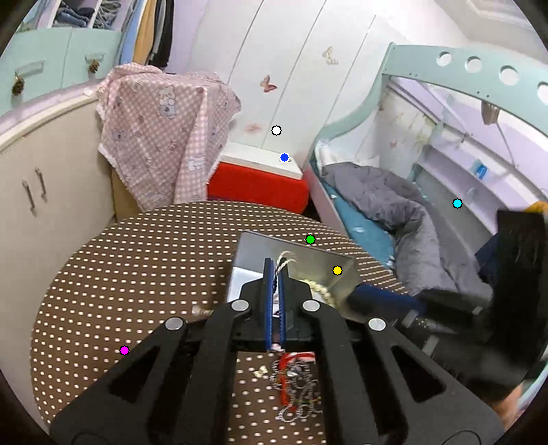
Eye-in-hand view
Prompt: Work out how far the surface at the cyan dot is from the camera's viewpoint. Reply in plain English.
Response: 125.7 cm.

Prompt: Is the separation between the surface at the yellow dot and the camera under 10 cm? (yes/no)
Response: no

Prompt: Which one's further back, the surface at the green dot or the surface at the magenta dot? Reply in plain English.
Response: The more distant is the surface at the green dot.

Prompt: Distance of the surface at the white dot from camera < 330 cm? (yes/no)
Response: yes

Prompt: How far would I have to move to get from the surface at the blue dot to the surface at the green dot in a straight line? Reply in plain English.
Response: Looks like 124.9 cm.

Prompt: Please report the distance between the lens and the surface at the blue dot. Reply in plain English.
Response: About 151.8 cm from the camera.

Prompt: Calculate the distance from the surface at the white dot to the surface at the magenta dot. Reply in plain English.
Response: roughly 154.7 cm

